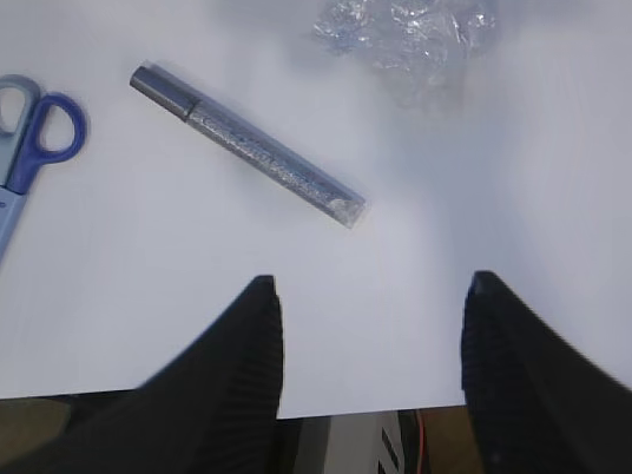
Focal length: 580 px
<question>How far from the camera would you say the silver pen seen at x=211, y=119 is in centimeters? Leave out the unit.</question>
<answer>28.7</answer>
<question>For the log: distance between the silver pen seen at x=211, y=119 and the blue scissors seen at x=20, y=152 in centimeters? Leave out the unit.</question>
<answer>10.1</answer>
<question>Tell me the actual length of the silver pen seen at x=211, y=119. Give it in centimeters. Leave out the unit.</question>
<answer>13.1</answer>
